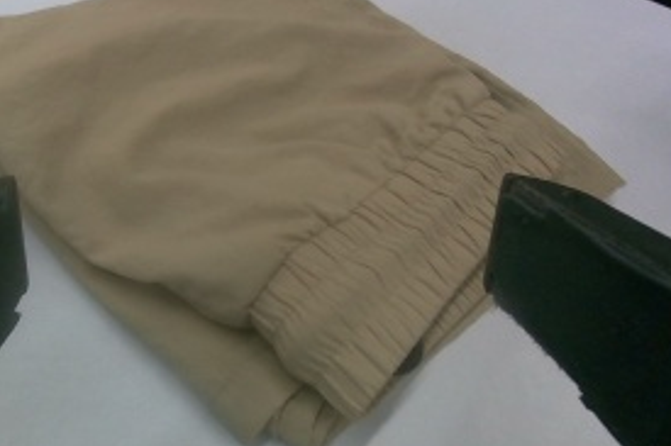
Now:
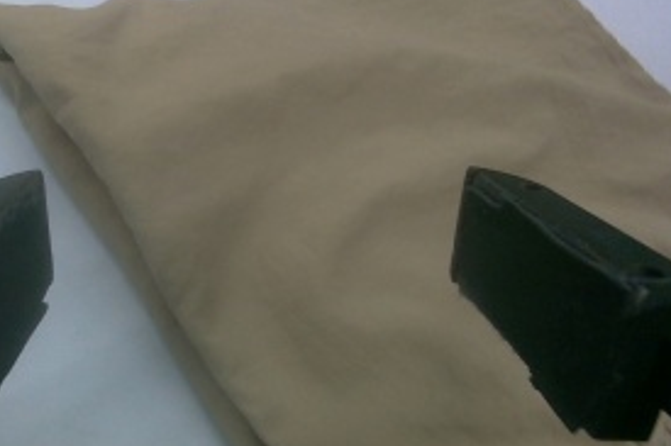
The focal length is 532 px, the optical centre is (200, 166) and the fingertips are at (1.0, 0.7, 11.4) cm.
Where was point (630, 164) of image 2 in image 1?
[368, 72]
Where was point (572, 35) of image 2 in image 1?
out of view
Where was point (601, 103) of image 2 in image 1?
[342, 35]
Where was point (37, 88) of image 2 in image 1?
out of view
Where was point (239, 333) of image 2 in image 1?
[72, 203]
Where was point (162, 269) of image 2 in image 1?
[13, 168]
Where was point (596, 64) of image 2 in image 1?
[349, 12]
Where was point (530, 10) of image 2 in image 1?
out of view
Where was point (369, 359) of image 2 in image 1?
[157, 203]
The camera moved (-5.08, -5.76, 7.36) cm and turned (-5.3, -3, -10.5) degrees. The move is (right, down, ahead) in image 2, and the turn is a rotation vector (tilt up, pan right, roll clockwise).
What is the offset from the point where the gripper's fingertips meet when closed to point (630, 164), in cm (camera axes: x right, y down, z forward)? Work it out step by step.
Same point in image 1: (368, 72)
Lens distortion: small
Without the rotation = (368, 72) rotated by (5.3, 3, 10.5) degrees = (422, 55)
Parallax in x = 422 - 630 = -208 px
Pixels from centre = 422 - 200 = 222 px
Depth = (focal length * move right - pixels from centre * move ahead) / parallax = (532 * (-5.08) - 222 * 7.36) / (-208) = (-2702.56 - 1633.92) / (-208) = -4336.48 / (-208) = 20.8 cm
Right of the camera ≈ 17.0 cm
Down from the camera ≈ -0.1 cm
Offset = (right, down, depth) - fingertips = (17.0, -0.1, 20.8) - (1.0, 0.7, 11.4) = (16.0, -0.8, 9.4) cm
Between the fingers? no
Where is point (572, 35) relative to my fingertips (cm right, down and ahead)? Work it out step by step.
Same point in image 1: out of view, so can't triangulate
Estimated depth ≈ 23.4 cm
Right of the camera ≈ 16.6 cm
Down from the camera ≈ -5.8 cm
Offset = (right, down, depth) - fingertips = (16.6, -5.8, 23.4) - (1.0, 0.7, 11.4) = (15.6, -6.5, 12.0) cm
Between the fingers? no
